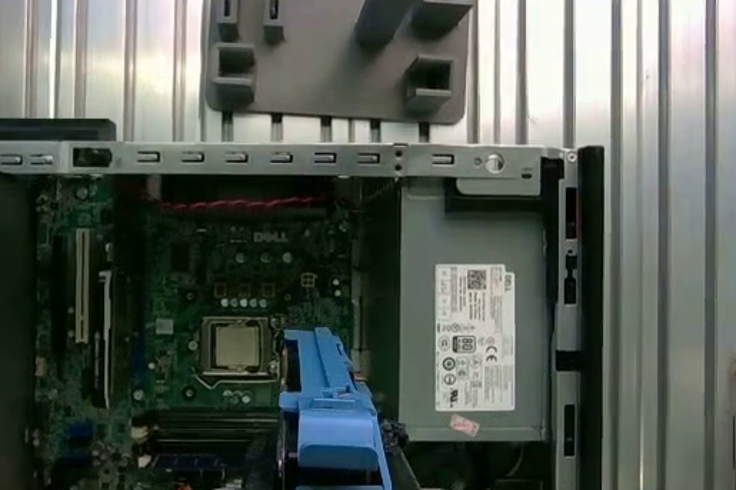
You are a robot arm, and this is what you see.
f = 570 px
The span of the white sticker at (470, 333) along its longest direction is 0.078 metres.
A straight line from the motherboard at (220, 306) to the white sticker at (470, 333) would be 0.201 metres long.
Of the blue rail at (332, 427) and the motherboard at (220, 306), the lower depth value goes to the blue rail.
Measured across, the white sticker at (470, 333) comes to 0.042 metres.
